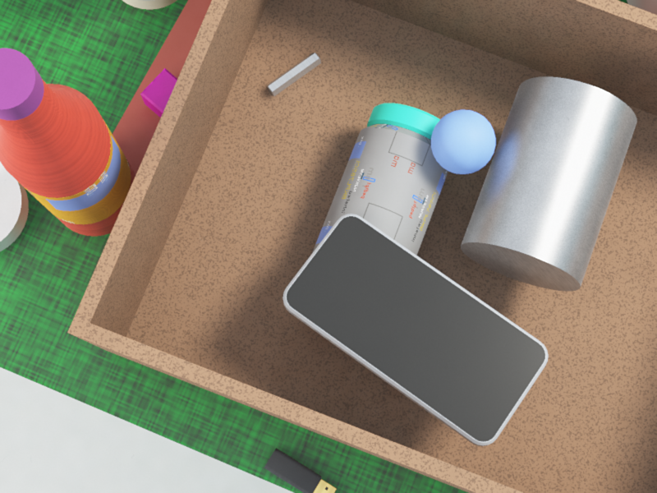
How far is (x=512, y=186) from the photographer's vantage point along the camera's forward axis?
24.50 inches

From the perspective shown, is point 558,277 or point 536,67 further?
point 536,67

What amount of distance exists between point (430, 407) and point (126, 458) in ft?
3.42

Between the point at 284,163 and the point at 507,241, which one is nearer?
the point at 507,241

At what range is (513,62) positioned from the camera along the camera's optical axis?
735 mm

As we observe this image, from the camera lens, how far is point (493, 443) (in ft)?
2.25

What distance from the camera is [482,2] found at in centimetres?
66.7

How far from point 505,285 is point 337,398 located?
13.7 cm

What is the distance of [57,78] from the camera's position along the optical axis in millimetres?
725

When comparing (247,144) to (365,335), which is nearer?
(365,335)

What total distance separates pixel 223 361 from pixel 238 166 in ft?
0.44

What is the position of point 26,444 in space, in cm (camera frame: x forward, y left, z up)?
(155.8, 45.2, -29.7)

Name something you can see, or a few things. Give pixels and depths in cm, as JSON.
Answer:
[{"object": "bottle", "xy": [60, 149], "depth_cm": 54.6}, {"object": "ball", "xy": [463, 141], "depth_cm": 62.9}]

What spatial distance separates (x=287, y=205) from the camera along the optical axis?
2.332ft

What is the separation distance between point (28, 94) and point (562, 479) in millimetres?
420

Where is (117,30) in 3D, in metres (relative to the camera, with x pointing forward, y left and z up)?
(0.733, 0.149, 0.152)

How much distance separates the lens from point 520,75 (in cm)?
73.3

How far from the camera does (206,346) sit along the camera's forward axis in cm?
69.2
